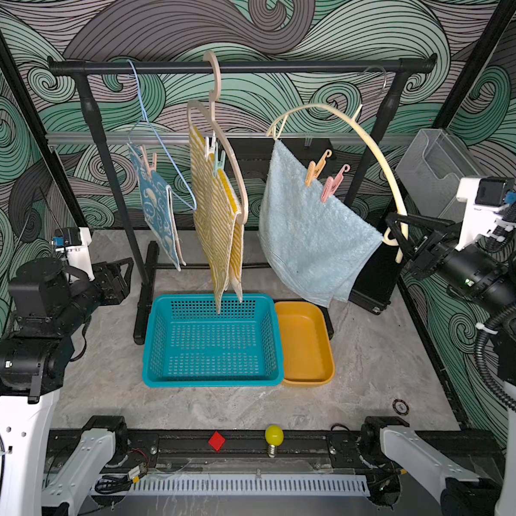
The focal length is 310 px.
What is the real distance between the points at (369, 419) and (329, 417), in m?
0.141
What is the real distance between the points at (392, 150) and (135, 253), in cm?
88.9
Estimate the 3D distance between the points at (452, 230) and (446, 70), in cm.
68.8
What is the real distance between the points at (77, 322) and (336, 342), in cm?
74.2
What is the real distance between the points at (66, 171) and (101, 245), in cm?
28.5
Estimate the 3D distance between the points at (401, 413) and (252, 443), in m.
0.395
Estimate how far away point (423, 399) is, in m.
0.826
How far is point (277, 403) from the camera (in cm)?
82.5
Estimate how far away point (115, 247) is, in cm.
118.2
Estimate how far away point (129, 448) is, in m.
0.742
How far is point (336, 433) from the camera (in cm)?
76.7
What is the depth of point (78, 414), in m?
0.808
